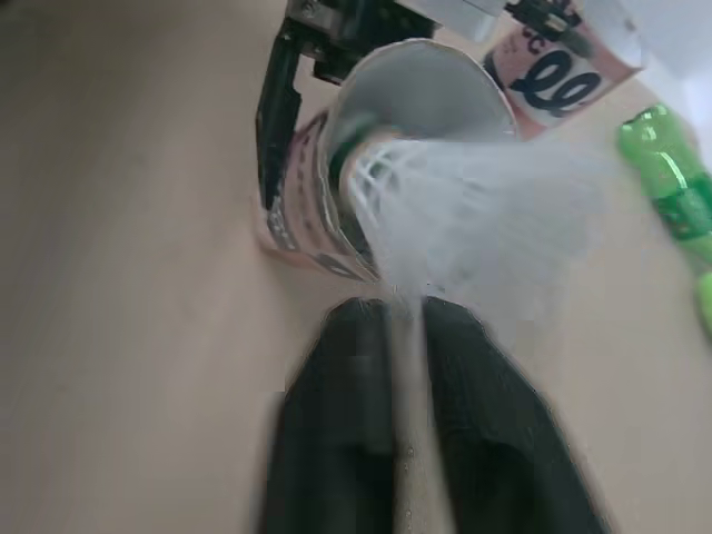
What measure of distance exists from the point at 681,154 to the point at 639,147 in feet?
0.142

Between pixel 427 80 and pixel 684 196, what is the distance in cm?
48.5

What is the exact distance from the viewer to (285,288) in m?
0.232

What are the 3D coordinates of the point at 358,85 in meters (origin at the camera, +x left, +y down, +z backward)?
(0.000, -0.052, -0.120)

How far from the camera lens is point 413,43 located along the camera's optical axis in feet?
0.385

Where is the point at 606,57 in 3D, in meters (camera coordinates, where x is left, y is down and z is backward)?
(-0.130, -0.111, -0.223)

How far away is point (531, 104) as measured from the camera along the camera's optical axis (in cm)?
25.1

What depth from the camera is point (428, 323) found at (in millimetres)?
81

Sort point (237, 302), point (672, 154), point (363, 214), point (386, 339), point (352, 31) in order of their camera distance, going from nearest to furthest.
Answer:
point (386, 339), point (363, 214), point (352, 31), point (237, 302), point (672, 154)

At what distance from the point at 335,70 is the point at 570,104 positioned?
145 mm

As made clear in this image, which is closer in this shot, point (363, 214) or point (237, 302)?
point (363, 214)

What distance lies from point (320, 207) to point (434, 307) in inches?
2.06

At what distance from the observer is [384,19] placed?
0.560 ft

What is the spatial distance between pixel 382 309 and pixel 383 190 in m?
0.038

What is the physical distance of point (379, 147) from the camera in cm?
12.0

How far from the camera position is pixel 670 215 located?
0.483m

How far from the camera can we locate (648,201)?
509mm

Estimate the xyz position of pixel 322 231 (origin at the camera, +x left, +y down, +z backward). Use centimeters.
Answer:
(1.1, -1.2, -13.5)

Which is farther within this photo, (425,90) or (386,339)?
(425,90)

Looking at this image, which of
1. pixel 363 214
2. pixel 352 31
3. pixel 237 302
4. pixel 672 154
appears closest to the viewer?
pixel 363 214

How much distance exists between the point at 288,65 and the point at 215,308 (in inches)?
4.52

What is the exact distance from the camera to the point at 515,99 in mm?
252

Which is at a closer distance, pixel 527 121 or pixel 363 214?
pixel 363 214
